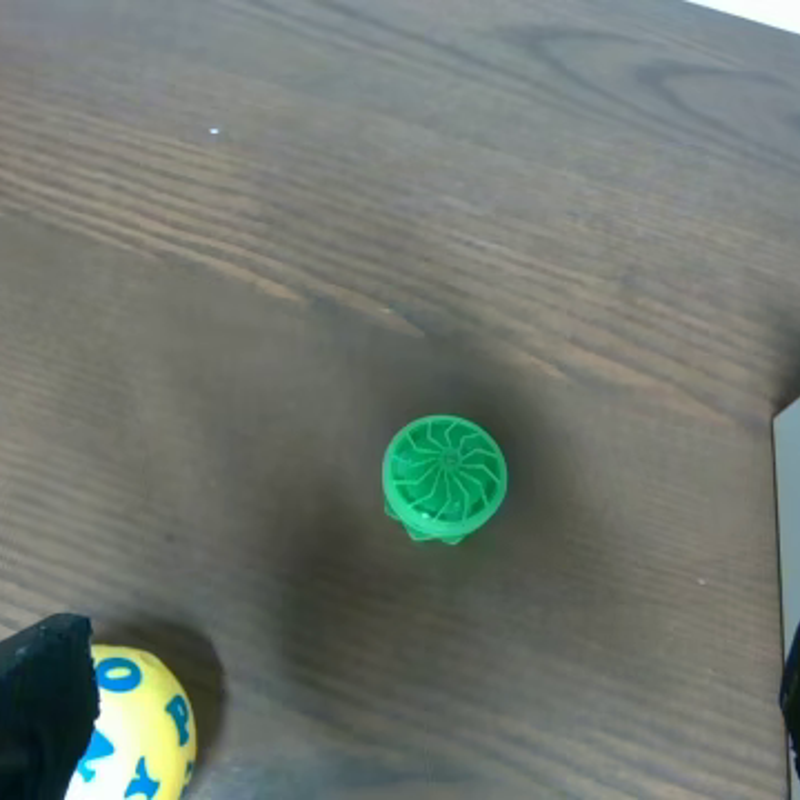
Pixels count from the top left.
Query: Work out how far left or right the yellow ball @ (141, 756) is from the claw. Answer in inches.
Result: 3.3 to the left
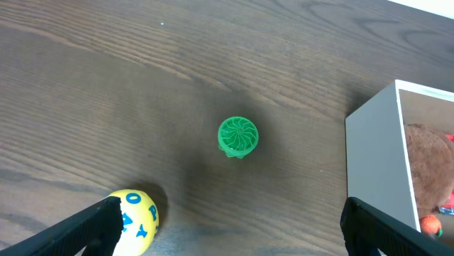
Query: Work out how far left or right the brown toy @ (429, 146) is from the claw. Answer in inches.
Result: 8.7 to the right
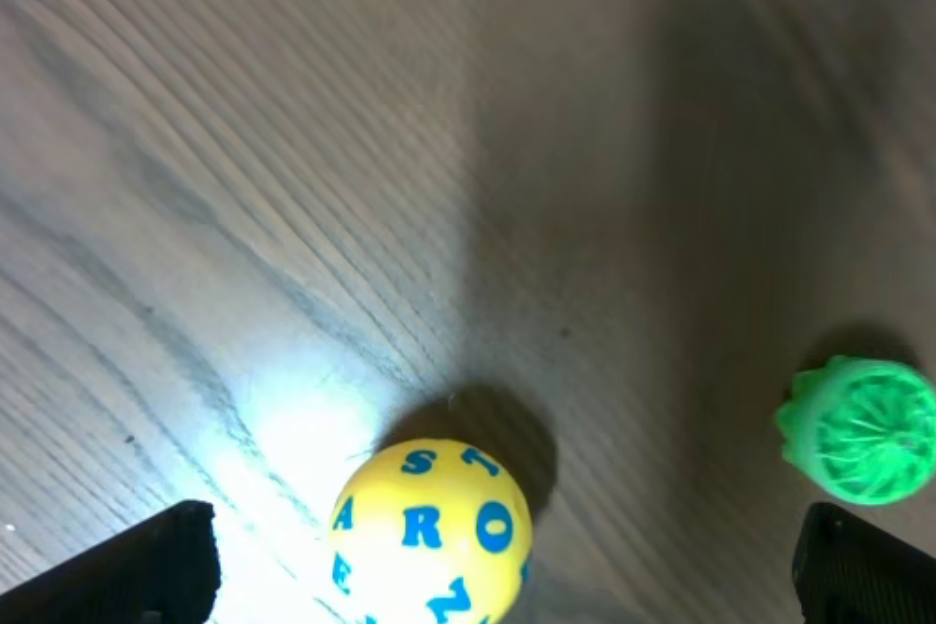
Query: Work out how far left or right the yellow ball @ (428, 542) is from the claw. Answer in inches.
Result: 0.7 to the left
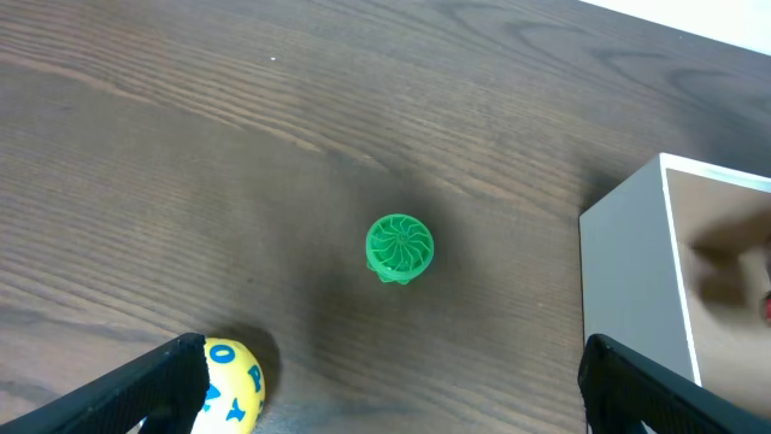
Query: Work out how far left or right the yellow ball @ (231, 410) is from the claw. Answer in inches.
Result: 3.2 to the left
